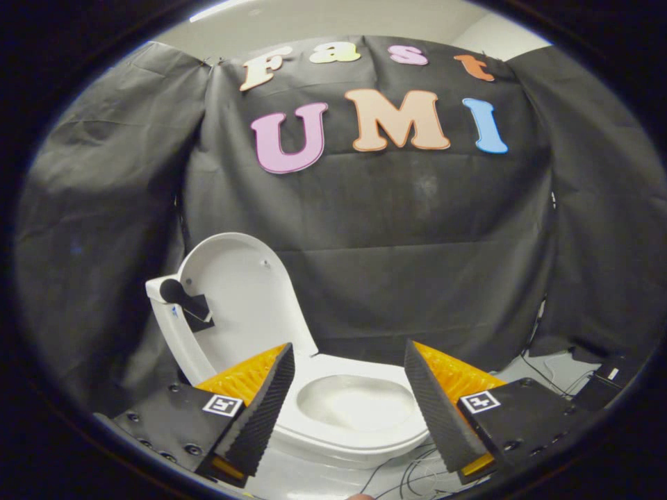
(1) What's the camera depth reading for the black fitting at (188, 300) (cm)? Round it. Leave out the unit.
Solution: 34
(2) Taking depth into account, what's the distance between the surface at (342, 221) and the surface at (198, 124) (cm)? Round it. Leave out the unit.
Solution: 87
